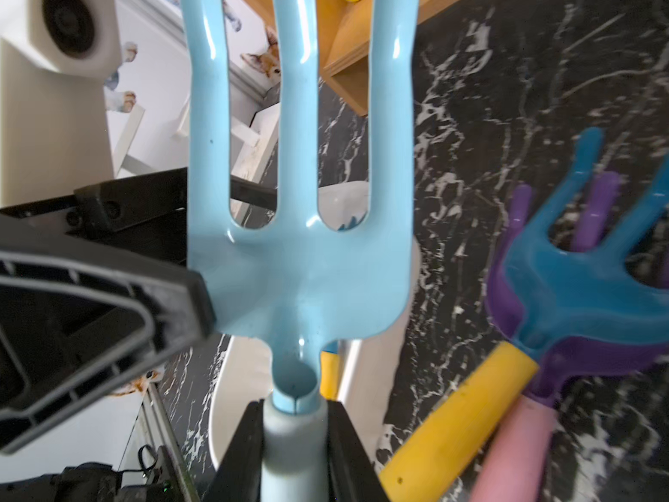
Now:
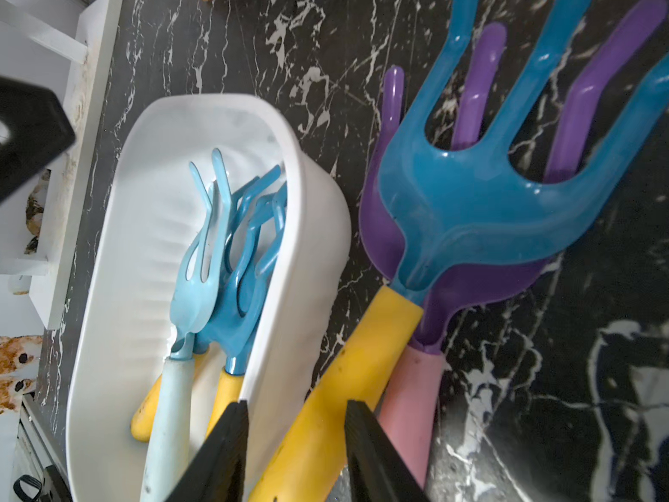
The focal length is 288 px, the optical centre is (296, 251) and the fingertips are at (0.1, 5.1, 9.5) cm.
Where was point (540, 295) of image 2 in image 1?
[657, 381]
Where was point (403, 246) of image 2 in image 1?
[522, 316]
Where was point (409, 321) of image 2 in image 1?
[526, 372]
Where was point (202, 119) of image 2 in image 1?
[345, 198]
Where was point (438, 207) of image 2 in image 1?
[557, 292]
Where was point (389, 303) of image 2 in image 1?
[507, 355]
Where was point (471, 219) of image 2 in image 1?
[587, 305]
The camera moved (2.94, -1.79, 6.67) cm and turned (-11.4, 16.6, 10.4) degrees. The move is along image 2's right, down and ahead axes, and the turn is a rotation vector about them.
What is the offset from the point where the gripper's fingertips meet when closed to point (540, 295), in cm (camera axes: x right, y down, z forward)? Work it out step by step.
Match in image 1: (657, 381)
Lens distortion: small
Corrected for the turn = (657, 381) rotated by (11.4, -16.6, -10.4) degrees = (495, 253)
Disparity in x = 495 − 540 = -45 px
Pixels from centre = 495 − 296 = 199 px
Depth = (focal length × move right − pixels from centre × move ahead) ÷ disparity = (288 × 2.94 − 199 × 6.67) ÷ (-45) = (846.72 − 1327.33) ÷ (-45) = -480.61 ÷ (-45) = 10.7 cm
Right of the camera = (x − centre x) × depth ÷ focal length = (540 − 296) × 10.7 ÷ 288 = 9.1 cm
Down from the camera = (y − centre y) × depth ÷ focal length = (295 − 251) × 10.7 ÷ 288 = 1.6 cm
Offset = (right, down, depth) − fingertips = (9.1, 1.6, 10.7) − (0.1, 5.1, 9.5) = (9.0, -3.5, 1.2) cm
Between the fingers? no
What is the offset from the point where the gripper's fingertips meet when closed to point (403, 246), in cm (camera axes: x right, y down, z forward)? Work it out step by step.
Match in image 1: (522, 316)
Lens distortion: small, but non-square pixels can throw off triangulation
Depth ≈ 13.1 cm
Right of the camera = (x − centre x) × depth ÷ focal length = (403 − 296) × 13.1 ÷ 288 = 4.9 cm
Down from the camera = (y − centre y) × depth ÷ focal length = (246 − 251) × 13.1 ÷ 288 = -0.2 cm
Offset = (right, down, depth) − fingertips = (4.9, -0.2, 13.1) − (0.1, 5.1, 9.5) = (4.8, -5.3, 3.6) cm
Between the fingers? no
